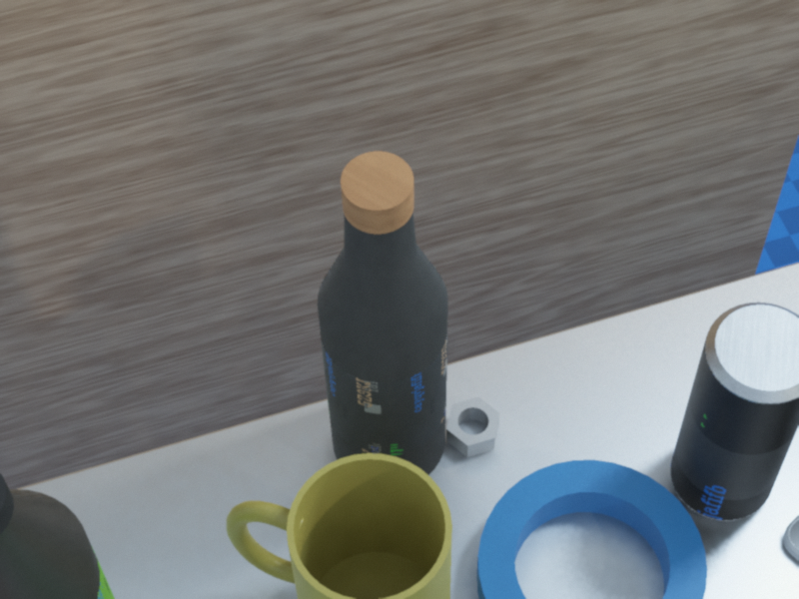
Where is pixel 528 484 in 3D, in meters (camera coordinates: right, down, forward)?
(0.065, 0.093, 0.820)

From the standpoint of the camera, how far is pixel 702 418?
0.764m

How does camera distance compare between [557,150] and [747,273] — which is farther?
[747,273]

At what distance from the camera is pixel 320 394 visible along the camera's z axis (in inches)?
52.79

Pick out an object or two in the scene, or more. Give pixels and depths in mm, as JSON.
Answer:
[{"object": "mug", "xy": [357, 532], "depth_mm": 800}, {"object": "bottle", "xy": [384, 322], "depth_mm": 716}]

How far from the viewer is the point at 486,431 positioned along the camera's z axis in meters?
0.847

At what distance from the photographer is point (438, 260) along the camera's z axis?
1227 millimetres

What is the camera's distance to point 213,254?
112.8 cm

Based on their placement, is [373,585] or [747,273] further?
[747,273]

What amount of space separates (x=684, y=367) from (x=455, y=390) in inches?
4.92

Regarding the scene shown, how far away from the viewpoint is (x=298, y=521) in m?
0.730

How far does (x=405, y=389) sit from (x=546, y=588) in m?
0.138

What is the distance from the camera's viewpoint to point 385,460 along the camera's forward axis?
0.734m

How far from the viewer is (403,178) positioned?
0.666 metres

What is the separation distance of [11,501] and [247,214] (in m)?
0.510

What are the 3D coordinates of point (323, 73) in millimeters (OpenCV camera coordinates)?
(-47, -140, 1007)

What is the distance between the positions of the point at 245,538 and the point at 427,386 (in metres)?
0.113
